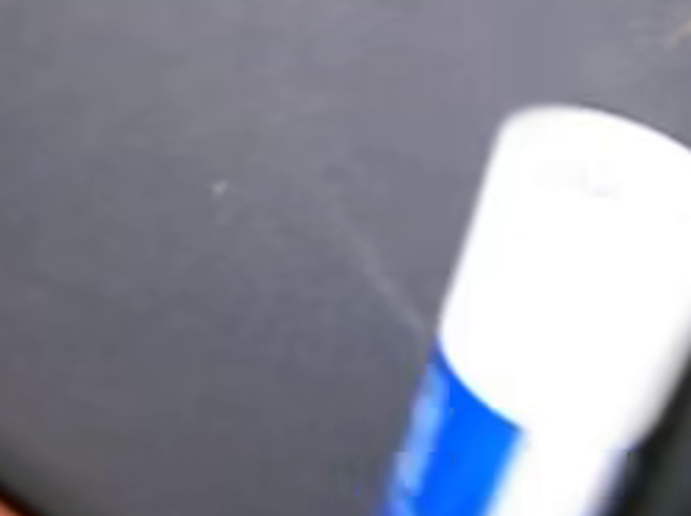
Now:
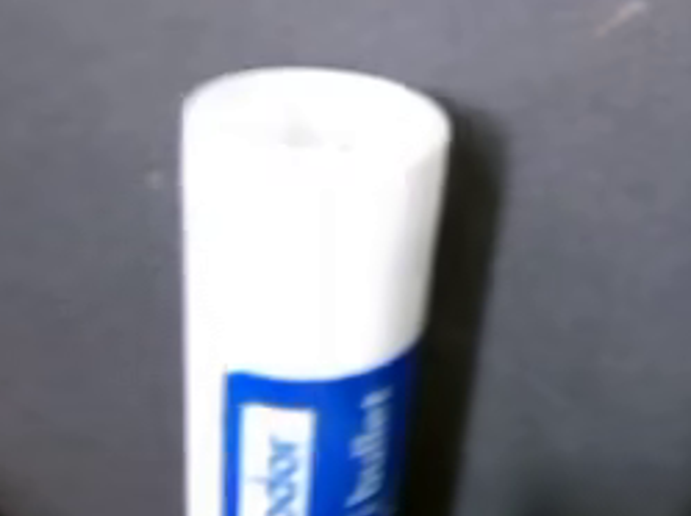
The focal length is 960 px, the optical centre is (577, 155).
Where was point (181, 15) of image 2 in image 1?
[247, 22]
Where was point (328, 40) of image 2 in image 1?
[394, 48]
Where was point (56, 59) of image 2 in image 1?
[122, 65]
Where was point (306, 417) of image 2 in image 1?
moved
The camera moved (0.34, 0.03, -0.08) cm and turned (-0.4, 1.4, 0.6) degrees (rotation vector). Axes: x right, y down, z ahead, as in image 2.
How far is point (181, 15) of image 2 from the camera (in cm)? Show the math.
Match in image 1: (247, 22)
Lens distortion: small
Corrected for the turn = (247, 22) rotated by (0.4, -1.4, -0.6) degrees = (219, 18)
Disparity in x = 219 − 181 = 38 px
Pixels from centre = 219 − 577 = -358 px
Depth = (focal length × move right − pixels from centre × move ahead) ÷ disparity = (960 × 0.34 − (-358) × (-0.08)) ÷ 38 = (326.4 − 28.64) ÷ 38 = 297.76 ÷ 38 = 7.8 cm
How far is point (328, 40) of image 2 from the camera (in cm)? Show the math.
Match in image 1: (394, 48)
Lens distortion: small
Corrected for the turn = (394, 48) rotated by (0.4, -1.4, -0.6) degrees = (368, 43)
Disparity in x = 368 − 328 = 40 px
Pixels from centre = 368 − 577 = -209 px
Depth = (focal length × move right − pixels from centre × move ahead) ÷ disparity = (960 × 0.34 − (-209) × (-0.08)) ÷ 40 = (326.4 − 16.72) ÷ 40 = 309.68 ÷ 40 = 7.7 cm
